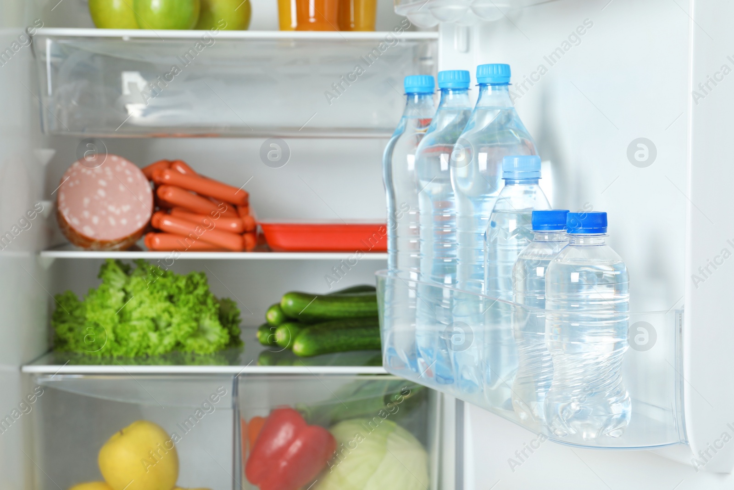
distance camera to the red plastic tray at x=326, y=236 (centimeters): 115.4
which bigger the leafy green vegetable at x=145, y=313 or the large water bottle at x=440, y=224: large water bottle
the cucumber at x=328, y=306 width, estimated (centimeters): 3.1
